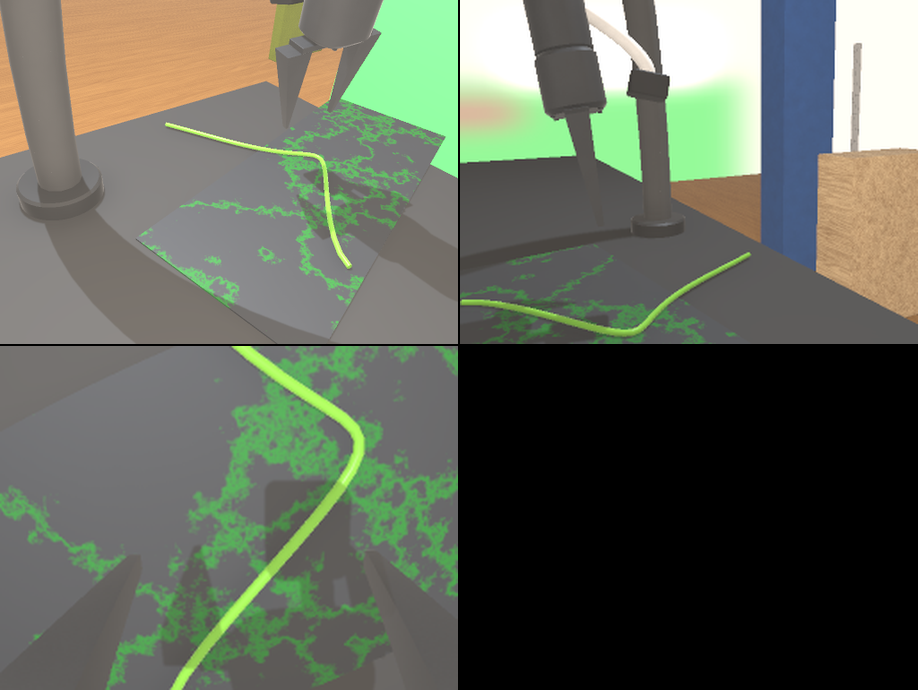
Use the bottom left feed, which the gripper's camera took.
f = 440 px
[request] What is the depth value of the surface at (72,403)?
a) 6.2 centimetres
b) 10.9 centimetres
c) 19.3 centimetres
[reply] c
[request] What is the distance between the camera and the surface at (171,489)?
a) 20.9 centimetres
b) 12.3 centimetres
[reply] a
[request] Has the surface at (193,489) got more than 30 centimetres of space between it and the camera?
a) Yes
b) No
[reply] b
